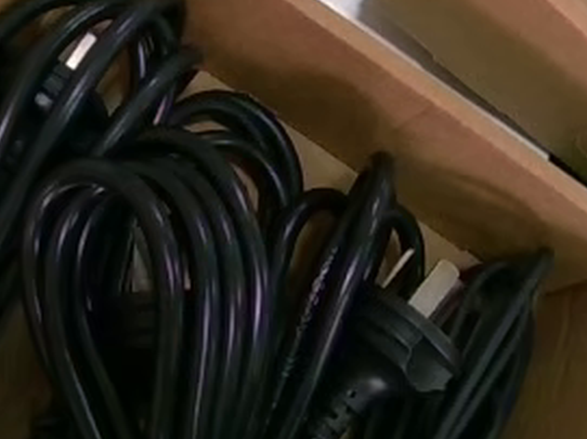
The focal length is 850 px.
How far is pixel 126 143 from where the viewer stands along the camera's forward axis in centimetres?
21.2

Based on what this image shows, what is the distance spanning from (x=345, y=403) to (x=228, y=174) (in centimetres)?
6.9

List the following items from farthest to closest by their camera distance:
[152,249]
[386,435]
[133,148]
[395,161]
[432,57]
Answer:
[432,57] → [395,161] → [386,435] → [133,148] → [152,249]

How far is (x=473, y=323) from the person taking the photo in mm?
248

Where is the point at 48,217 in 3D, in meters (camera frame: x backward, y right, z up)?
(-0.195, -0.058, 0.000)

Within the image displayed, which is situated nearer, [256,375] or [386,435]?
[256,375]

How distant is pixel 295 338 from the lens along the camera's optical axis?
0.225 m

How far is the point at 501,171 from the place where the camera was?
0.249 meters

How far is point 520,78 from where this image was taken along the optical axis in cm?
28.4

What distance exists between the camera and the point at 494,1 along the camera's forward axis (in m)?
0.258

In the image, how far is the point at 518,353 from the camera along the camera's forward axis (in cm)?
25.7

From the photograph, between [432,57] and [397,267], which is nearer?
[397,267]

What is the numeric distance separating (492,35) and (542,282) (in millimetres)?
77

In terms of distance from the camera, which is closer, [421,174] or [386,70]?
[386,70]

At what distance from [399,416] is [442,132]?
7.7cm

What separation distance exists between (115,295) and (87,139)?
1.63 inches

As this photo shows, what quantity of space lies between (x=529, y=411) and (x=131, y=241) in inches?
4.99

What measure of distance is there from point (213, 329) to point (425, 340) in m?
0.066

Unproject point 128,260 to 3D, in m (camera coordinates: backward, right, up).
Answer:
(-0.211, -0.041, -0.010)

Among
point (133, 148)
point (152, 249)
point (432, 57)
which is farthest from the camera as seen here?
point (432, 57)

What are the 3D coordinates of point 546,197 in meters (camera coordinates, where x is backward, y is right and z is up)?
(-0.251, 0.069, 0.007)

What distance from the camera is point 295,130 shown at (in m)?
0.269

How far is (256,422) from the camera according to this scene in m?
0.212
